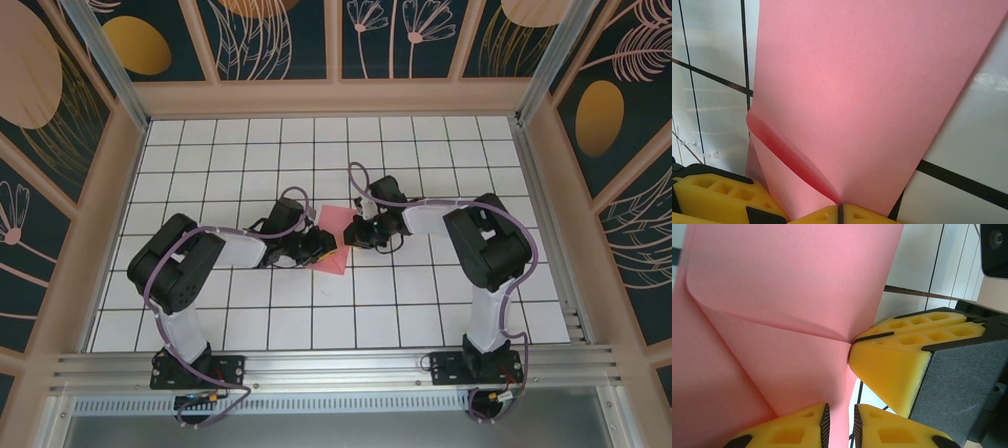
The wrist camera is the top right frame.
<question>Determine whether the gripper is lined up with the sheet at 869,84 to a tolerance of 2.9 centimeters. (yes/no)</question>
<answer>no</answer>
